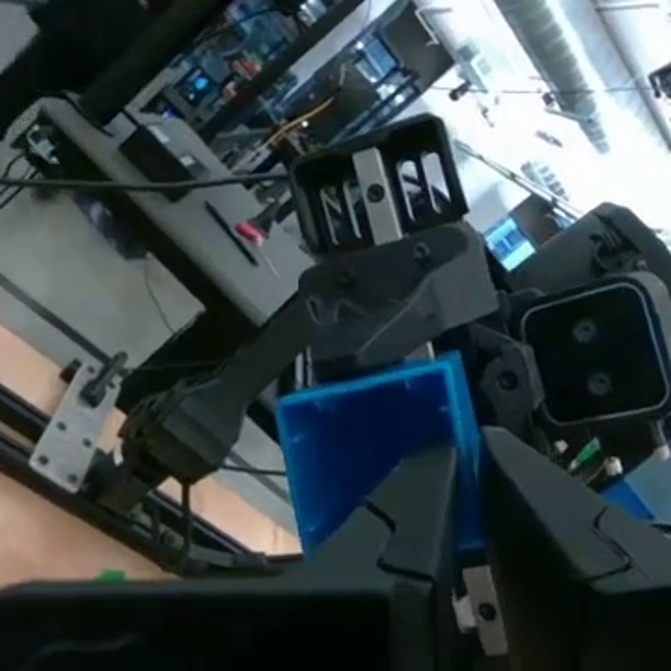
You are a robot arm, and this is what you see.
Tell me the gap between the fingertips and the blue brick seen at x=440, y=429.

I'd put it at 10 millimetres.

